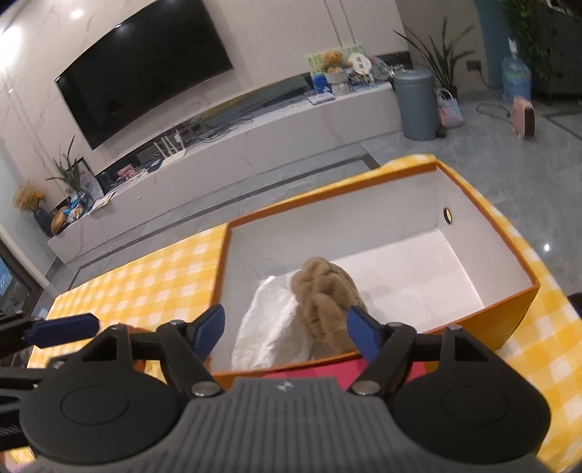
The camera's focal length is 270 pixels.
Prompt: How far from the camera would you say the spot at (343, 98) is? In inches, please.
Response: Roughly 54.9 in.

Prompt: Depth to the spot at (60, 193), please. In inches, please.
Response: Roughly 70.8 in.

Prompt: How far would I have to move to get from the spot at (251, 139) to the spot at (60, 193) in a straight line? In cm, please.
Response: Roughly 187.2 cm.

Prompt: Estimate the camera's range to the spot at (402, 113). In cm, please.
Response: Roughly 133.9 cm.

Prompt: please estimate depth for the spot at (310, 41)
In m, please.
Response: Roughly 1.344 m.

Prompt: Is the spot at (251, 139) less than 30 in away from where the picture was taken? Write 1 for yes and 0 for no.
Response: 0

